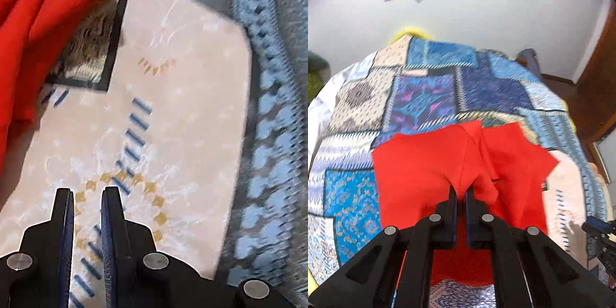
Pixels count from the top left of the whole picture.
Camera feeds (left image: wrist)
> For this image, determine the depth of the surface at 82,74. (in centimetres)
21.7
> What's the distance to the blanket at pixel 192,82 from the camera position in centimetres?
19.9
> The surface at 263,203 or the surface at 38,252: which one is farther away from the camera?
surface at 263,203
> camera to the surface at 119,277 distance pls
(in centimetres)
7.9
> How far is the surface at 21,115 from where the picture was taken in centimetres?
19.4
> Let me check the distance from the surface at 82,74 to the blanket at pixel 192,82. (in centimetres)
7.5
